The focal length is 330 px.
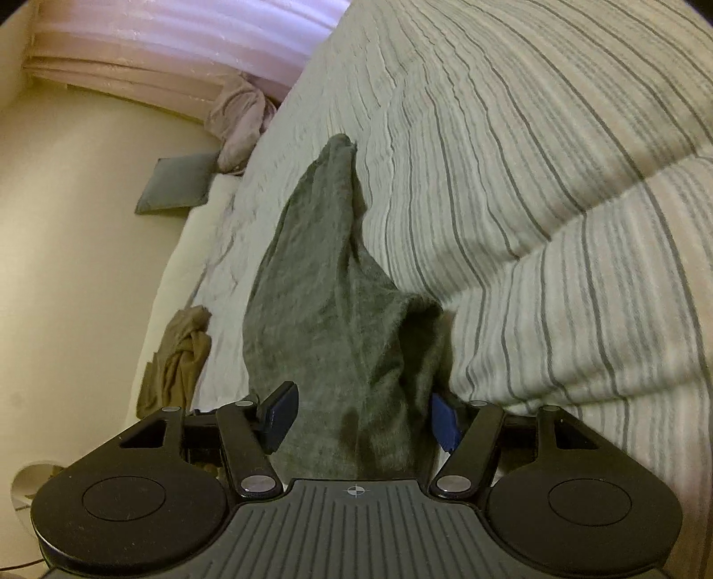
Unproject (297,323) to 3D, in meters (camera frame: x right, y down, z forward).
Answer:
(-0.046, 0.006, 0.277)

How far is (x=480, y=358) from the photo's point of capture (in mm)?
123

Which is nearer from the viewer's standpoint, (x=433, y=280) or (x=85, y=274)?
(x=433, y=280)

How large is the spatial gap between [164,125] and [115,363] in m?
1.657

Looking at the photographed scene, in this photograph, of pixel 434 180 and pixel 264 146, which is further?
pixel 264 146

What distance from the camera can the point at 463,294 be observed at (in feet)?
0.511

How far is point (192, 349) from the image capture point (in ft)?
2.566

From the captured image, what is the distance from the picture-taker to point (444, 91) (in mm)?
218

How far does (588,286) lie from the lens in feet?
0.274

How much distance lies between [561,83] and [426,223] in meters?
0.116

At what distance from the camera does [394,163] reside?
255 mm

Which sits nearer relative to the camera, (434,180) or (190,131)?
(434,180)

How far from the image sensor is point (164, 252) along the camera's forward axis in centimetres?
151.6

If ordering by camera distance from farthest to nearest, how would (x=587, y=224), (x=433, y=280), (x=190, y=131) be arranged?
(x=190, y=131) → (x=433, y=280) → (x=587, y=224)

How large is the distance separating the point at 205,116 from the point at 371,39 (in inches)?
77.97

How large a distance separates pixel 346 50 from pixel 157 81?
6.140ft

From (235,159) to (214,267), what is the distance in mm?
964

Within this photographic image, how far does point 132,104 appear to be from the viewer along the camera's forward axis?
5.483 ft

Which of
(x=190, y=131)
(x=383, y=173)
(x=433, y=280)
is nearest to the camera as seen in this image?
(x=433, y=280)

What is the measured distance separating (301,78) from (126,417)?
1.574m

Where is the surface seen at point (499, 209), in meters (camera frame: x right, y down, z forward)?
(0.070, -0.051, 0.143)

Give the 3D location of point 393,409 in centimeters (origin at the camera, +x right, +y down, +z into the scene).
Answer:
(1.8, 4.1, 14.4)

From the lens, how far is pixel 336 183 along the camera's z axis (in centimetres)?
29.8
